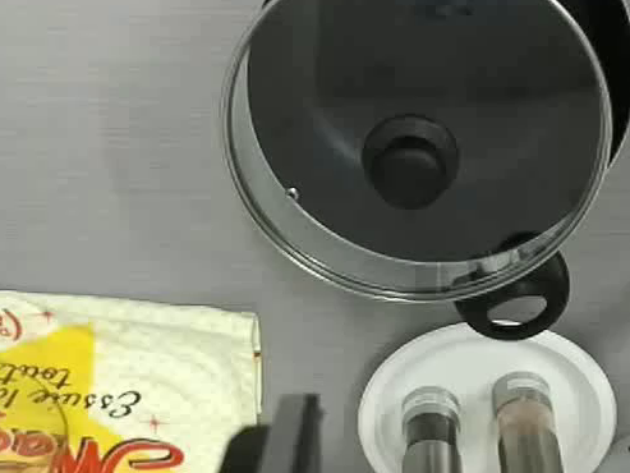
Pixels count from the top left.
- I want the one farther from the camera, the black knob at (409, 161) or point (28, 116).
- point (28, 116)
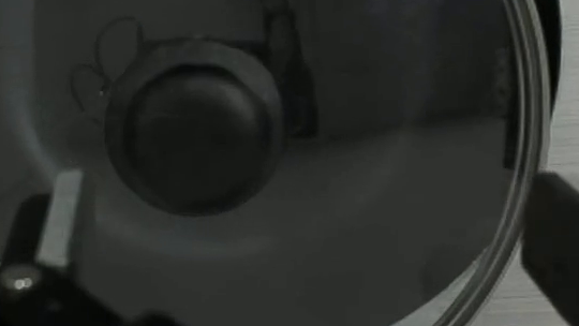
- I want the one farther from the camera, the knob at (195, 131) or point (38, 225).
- the knob at (195, 131)
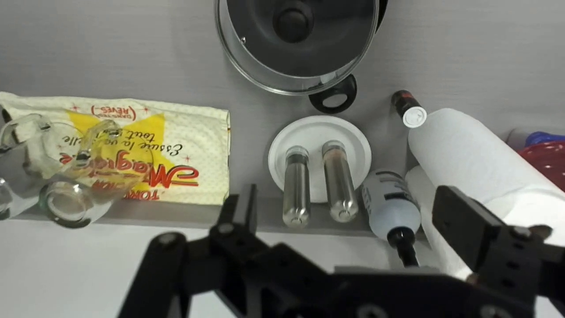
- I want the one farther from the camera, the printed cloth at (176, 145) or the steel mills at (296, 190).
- the printed cloth
